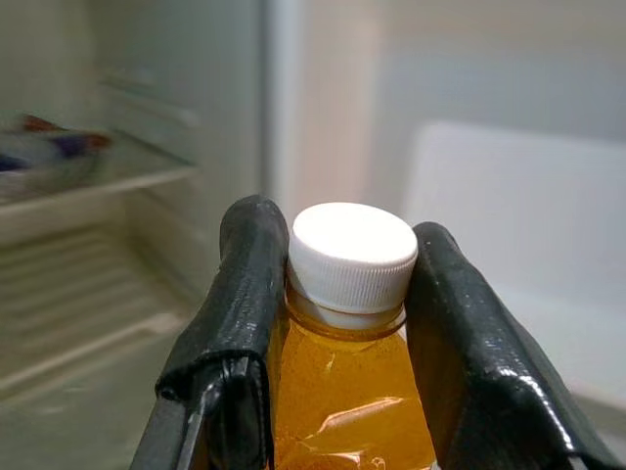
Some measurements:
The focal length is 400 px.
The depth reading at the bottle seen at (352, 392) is 9 centimeters.
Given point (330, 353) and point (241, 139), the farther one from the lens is point (241, 139).
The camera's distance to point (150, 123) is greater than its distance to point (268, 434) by 38 centimeters.
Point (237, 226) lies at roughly 9 centimeters from the camera.
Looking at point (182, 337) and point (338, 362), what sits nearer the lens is point (182, 337).
